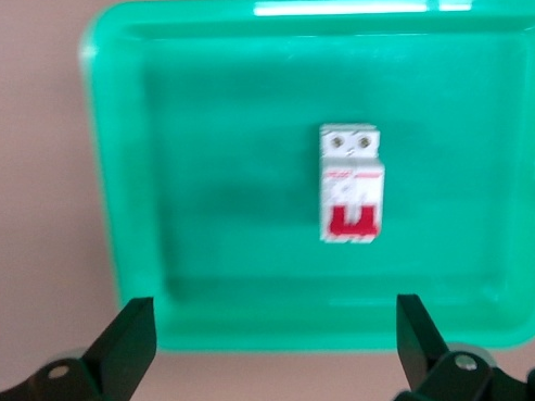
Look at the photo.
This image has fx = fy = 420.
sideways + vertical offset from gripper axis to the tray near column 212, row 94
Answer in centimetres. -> It's 5.5 centimetres to the left and 8.4 centimetres up.
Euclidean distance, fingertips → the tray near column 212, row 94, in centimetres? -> It's 18.6 centimetres.
